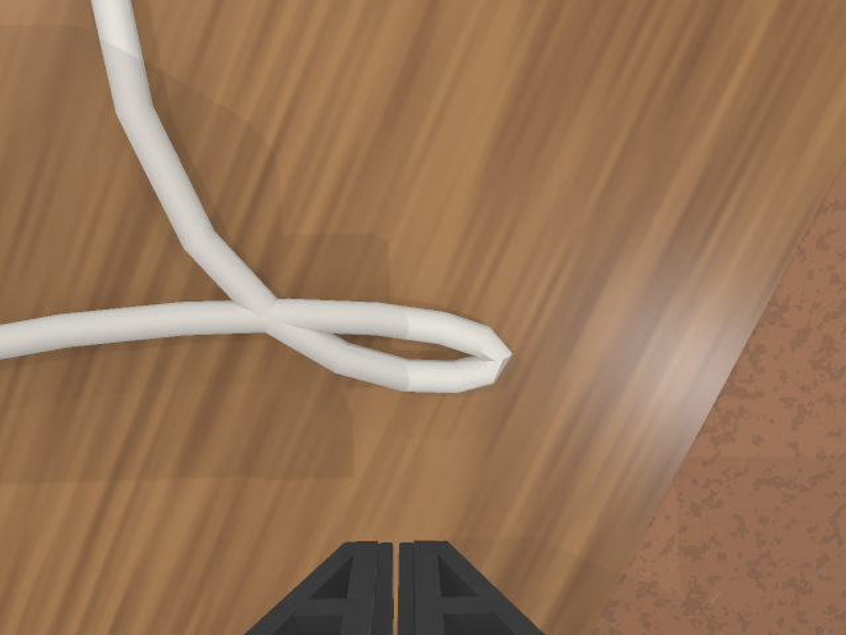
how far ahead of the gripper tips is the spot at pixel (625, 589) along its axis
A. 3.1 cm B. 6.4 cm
A.
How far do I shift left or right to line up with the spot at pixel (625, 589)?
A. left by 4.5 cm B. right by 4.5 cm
B.
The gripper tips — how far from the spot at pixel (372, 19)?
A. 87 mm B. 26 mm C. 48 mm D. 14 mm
A.
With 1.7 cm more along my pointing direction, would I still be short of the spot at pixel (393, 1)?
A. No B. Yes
B.
